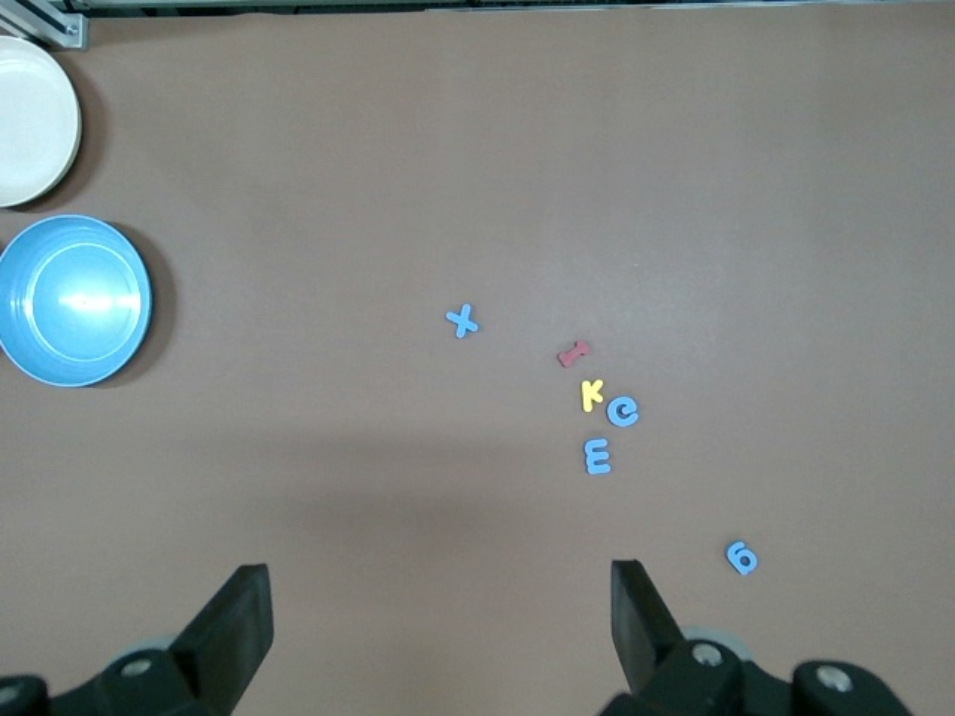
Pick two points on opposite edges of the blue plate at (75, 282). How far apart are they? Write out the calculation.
Real size ≈ 19.4 cm
Edge pixels: (76, 215), (76, 385)
Size in pixels = 385 − 215 = 170 px
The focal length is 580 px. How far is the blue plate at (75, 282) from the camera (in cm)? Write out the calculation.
Distance from the camera = focal length × real size ÷ size in pixels = 580 × 19.4 ÷ 170 = 66.2 cm
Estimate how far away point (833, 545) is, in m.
0.595
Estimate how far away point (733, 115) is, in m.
0.602
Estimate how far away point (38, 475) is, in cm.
68.7
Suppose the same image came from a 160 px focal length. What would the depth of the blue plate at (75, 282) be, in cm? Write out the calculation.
Distance from the camera = focal length × real size ÷ size in pixels = 160 × 19.4 ÷ 170 = 18.3 cm
